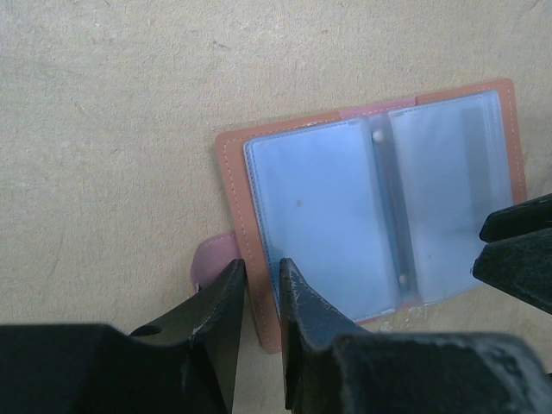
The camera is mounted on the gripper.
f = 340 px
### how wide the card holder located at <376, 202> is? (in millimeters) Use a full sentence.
To grasp the card holder located at <376, 202>, the gripper must open about 95 mm.

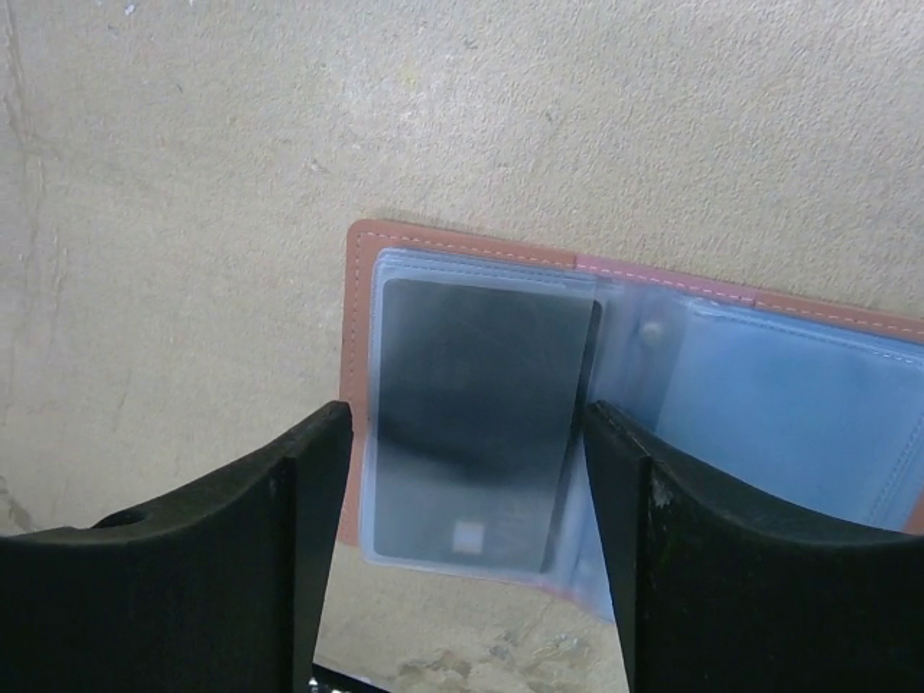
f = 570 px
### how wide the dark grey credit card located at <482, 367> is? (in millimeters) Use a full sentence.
To grasp the dark grey credit card located at <482, 367>, the gripper must open about 55 mm.

